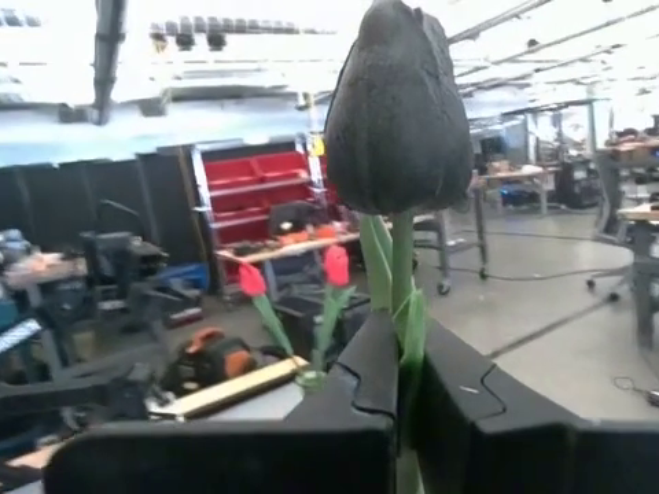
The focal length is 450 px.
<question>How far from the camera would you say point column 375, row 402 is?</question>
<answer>I'd say 6.1 cm.</answer>
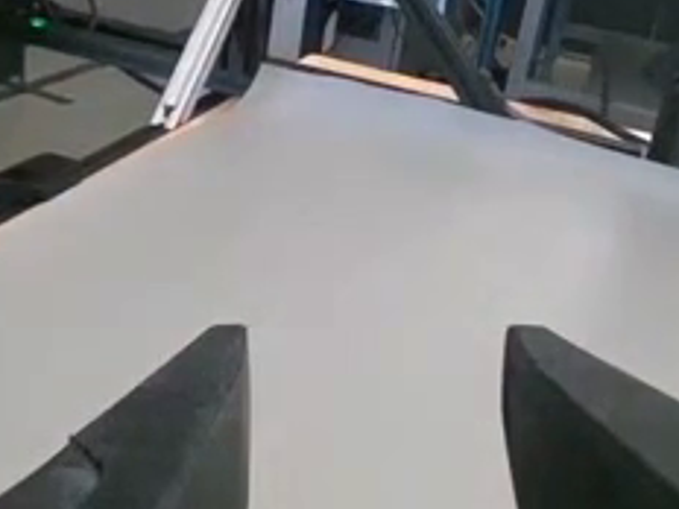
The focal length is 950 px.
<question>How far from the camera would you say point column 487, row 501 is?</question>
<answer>I'd say 36.7 cm.</answer>
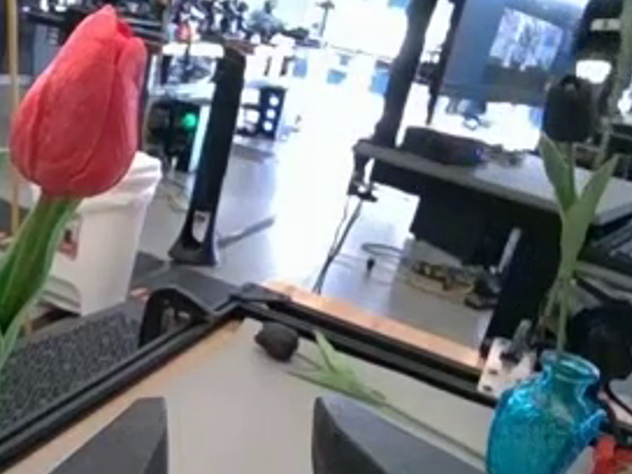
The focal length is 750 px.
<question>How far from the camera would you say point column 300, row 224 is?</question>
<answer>I'd say 458.4 cm.</answer>
